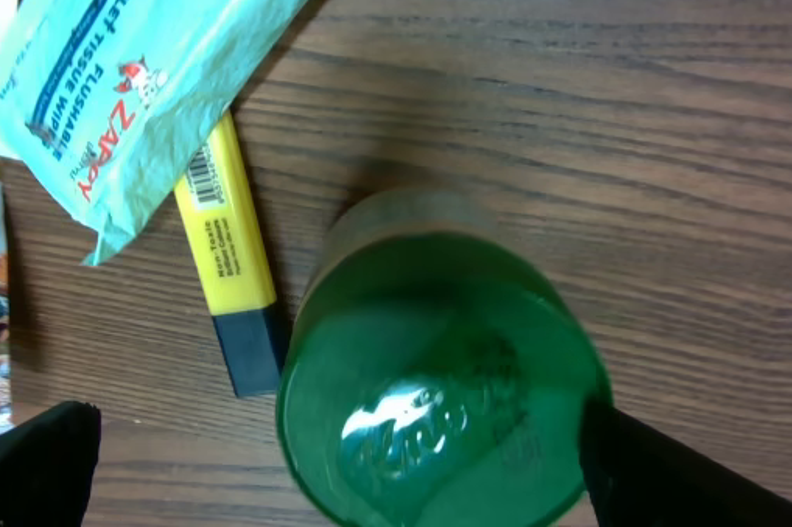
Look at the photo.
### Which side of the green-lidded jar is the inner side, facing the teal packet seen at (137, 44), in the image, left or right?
left

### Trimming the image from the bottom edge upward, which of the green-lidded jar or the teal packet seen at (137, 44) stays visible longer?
the teal packet

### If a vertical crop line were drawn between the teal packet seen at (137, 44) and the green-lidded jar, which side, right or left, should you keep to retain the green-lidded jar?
right

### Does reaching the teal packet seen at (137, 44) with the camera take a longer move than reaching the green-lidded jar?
yes

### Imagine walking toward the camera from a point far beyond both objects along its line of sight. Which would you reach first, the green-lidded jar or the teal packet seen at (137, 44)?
the teal packet

